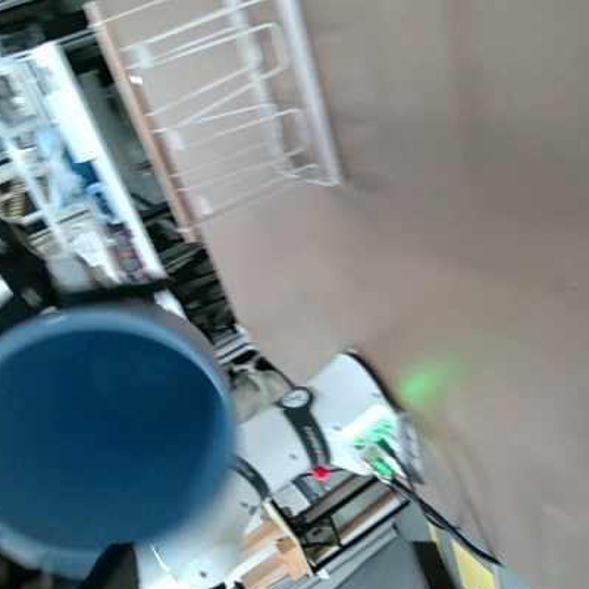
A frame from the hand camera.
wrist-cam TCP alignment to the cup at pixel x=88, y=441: left 7 cm, up 2 cm
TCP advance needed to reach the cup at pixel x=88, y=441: 5 cm
